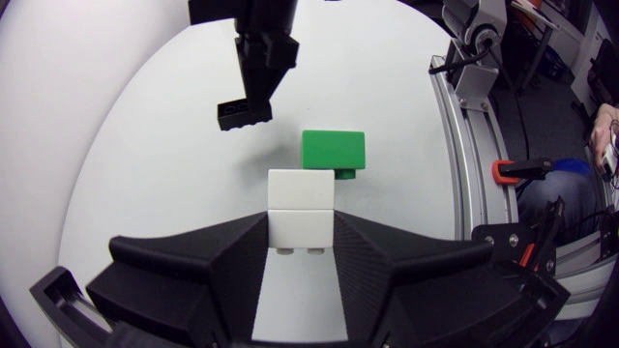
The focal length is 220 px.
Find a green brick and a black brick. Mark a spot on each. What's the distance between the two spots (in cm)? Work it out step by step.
Green brick: pixel (333, 153), depth ~ 10.9 cm
Black brick: pixel (245, 114), depth ~ 23.5 cm
Difference across the image ~ 8.9 cm
Depth difference = 23.5 - 10.9 = 12.6 cm
Total distance = sqrt(difference across the image**2 + depth difference**2) = sqrt(8.9**2 + 12.6**2) = 15.4 cm
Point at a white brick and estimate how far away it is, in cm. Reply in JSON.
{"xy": [301, 204], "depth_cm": 10.5}
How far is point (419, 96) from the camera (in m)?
0.29
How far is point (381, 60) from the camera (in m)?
0.35
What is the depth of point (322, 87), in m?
0.34
